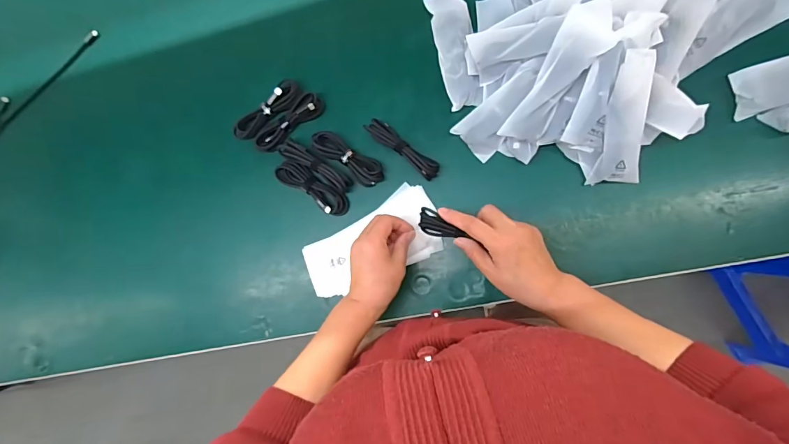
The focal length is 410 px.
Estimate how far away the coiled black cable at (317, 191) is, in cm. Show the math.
Edge pixels: (279, 165), (347, 211)
Actual span ≈ 11.3 cm
Span in pixels = sqrt((347 - 279)^2 + (211 - 165)^2) = 82 px
Depth = focal length * actual span / span in pixels = 410 * 11.3 / 82 = 56.5 cm
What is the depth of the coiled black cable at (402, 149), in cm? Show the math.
Edge pixels: (369, 123), (437, 175)
Actual span ≈ 11.4 cm
Span in pixels = sqrt((437 - 369)^2 + (175 - 123)^2) = 86 px
Depth = focal length * actual span / span in pixels = 410 * 11.4 / 86 = 54.3 cm
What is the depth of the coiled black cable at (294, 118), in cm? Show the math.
Edge pixels: (258, 148), (322, 97)
Actual span ≈ 11.5 cm
Span in pixels = sqrt((322 - 258)^2 + (148 - 97)^2) = 82 px
Depth = focal length * actual span / span in pixels = 410 * 11.5 / 82 = 57.5 cm
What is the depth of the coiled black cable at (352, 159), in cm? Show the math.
Edge pixels: (314, 133), (381, 181)
Actual span ≈ 11.2 cm
Span in pixels = sqrt((381 - 314)^2 + (181 - 133)^2) = 82 px
Depth = focal length * actual span / span in pixels = 410 * 11.2 / 82 = 56.0 cm
